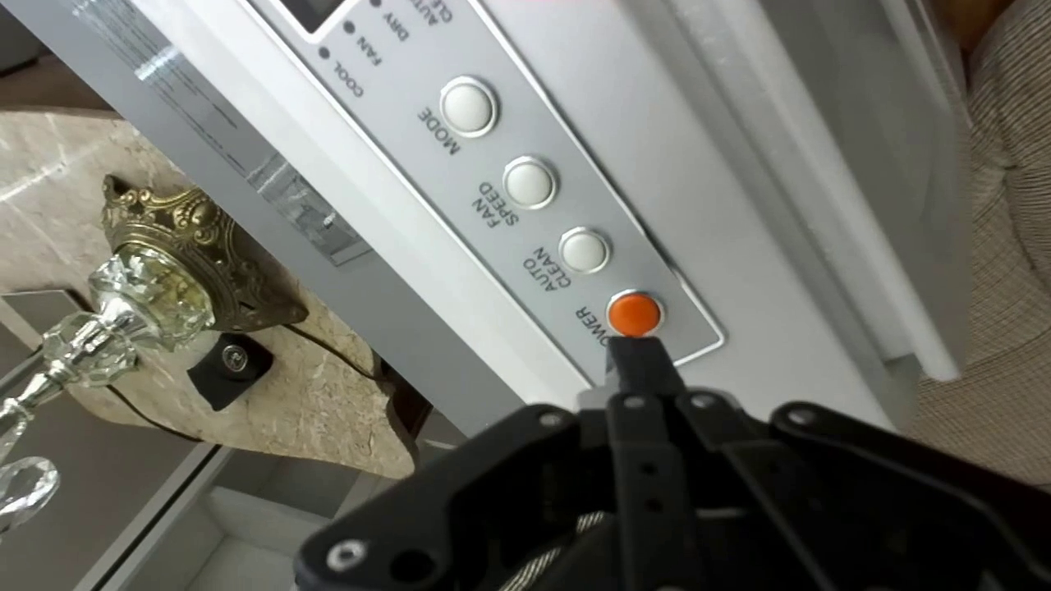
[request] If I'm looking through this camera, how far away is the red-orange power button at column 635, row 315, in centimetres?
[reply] 18.1 centimetres
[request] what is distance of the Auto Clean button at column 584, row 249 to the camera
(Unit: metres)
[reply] 0.172 metres
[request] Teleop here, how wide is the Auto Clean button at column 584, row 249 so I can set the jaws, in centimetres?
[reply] 1.5 centimetres
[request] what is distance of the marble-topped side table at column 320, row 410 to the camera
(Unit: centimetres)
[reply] 79.7 centimetres
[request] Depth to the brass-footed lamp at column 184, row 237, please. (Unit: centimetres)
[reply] 56.5 centimetres
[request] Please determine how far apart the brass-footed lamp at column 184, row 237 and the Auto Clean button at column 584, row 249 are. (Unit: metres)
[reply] 0.521 metres
